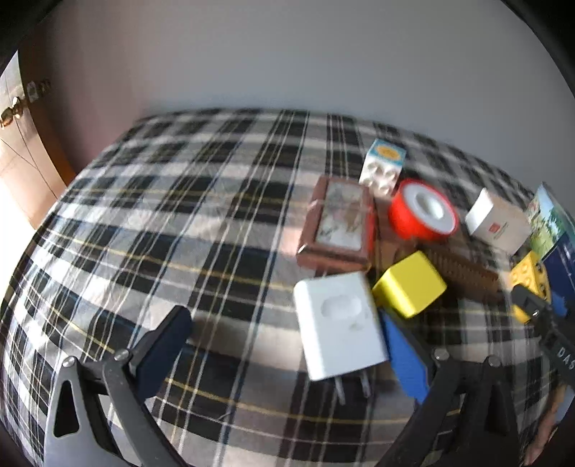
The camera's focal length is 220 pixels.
lens-to-brown brush @ (x=464, y=277) distance - 11 centimeters.
the spot at (x=239, y=352) depth from viewpoint - 10 centimeters.
Distance (the brown brush @ (x=464, y=277), the yellow cube @ (x=410, y=287)) - 6 centimeters.
the white charger @ (x=340, y=331) distance from lens - 9 centimeters.
line length the brown framed box @ (x=338, y=225) to the white charger @ (x=340, y=331) - 6 centimeters.
closer to viewer the brown framed box @ (x=338, y=225) vs the yellow cube @ (x=410, y=287) - The yellow cube.
camera depth of the red tape roll @ (x=424, y=212) - 13 centimeters.
depth to the spot at (x=244, y=76) - 26 centimeters.
